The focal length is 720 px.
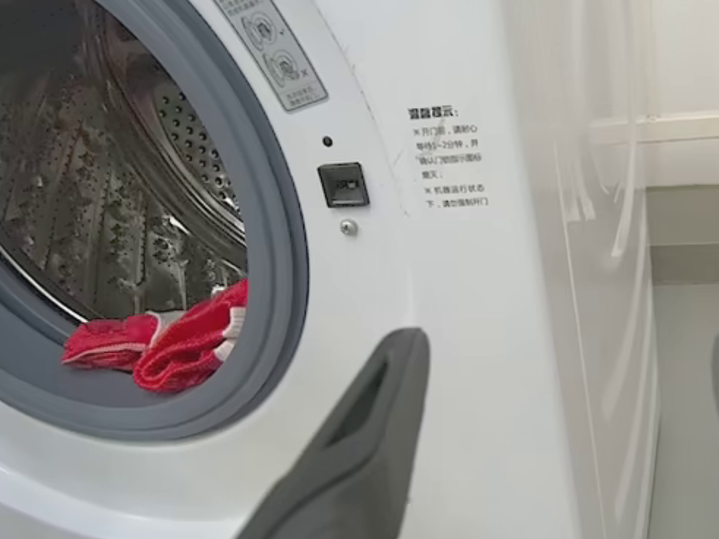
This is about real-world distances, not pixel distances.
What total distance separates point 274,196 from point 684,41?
84.5cm

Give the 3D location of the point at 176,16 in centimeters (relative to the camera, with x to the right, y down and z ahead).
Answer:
(-8.1, -11.5, 34.7)

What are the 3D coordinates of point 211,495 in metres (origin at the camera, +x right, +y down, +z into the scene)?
(-0.092, 0.147, 0.510)

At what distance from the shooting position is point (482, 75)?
28.0 cm

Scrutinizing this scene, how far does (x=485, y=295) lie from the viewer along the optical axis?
0.33 m

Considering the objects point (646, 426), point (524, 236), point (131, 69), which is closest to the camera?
point (524, 236)

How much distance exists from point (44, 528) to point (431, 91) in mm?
443

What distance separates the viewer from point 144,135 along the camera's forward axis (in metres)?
0.77

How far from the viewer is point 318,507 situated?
74 millimetres

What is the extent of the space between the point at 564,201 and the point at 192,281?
1.571 ft

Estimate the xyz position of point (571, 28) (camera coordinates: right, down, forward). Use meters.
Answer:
(0.109, -0.127, 0.356)

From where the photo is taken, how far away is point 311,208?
37.2 cm

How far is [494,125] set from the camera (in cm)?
28.8

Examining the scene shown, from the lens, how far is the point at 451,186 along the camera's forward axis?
0.31 meters

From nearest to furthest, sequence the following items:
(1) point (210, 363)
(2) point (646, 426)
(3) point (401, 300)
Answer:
(3) point (401, 300), (1) point (210, 363), (2) point (646, 426)

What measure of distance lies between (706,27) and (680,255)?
34.3 cm

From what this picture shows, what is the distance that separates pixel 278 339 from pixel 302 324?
0.01m

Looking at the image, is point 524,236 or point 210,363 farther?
point 210,363

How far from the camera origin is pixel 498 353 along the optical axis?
341mm

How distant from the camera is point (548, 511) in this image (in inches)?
14.80

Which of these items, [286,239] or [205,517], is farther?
[205,517]

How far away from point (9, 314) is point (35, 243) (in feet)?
0.27

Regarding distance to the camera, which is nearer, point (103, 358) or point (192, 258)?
point (103, 358)
